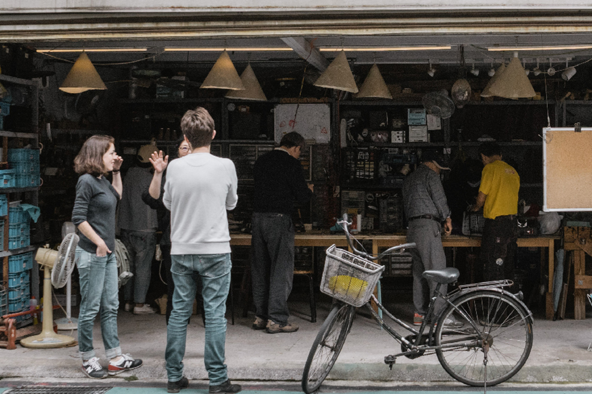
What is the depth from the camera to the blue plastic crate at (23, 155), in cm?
674.2
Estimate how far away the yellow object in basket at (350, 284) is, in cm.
480.1
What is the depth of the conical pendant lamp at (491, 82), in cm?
743.0
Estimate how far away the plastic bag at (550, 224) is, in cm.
755.5
